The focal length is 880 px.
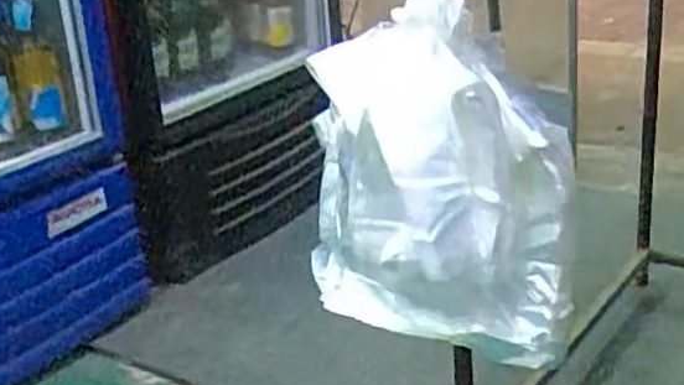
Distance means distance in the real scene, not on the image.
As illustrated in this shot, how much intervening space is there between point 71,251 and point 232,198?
1.254 ft

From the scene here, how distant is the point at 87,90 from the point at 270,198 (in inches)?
15.56

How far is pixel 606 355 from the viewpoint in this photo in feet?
4.632

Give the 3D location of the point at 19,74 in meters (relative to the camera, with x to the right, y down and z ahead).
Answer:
(-0.519, -0.190, 1.425)

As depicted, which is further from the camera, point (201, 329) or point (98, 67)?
point (201, 329)

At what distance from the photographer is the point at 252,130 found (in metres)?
1.570

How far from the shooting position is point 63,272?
4.581 feet

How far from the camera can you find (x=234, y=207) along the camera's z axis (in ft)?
5.652

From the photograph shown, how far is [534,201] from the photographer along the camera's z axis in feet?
2.584

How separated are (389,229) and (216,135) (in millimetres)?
842

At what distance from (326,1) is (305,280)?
802 mm

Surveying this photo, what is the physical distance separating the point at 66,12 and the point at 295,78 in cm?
37.6

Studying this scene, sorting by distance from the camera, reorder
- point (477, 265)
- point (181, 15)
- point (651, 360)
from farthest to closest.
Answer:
point (181, 15), point (651, 360), point (477, 265)

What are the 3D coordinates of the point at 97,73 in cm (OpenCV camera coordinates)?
(-39.8, -19.4, 143.8)

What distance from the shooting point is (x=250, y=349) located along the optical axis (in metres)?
1.516

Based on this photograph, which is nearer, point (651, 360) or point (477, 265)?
point (477, 265)

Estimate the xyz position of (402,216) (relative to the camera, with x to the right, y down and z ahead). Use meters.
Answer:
(0.055, 0.021, 0.796)

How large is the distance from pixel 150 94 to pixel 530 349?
100.1cm

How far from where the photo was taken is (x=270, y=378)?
1447 mm

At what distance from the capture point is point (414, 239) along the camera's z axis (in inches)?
31.11

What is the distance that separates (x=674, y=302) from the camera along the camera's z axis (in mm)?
1495

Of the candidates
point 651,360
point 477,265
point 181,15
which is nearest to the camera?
point 477,265

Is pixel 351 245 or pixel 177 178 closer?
pixel 351 245
